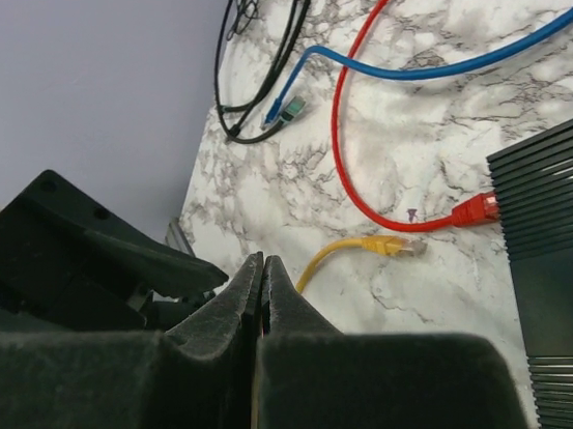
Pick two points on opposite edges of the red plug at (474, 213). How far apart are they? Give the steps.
Real span ~ 1.4 cm
Opposite edges: (472, 198), (476, 224)
Span in pixels = sqrt((476 - 472)**2 + (224 - 198)**2) = 26 px
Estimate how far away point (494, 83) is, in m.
0.223
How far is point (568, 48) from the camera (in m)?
0.191
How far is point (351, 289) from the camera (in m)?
0.299
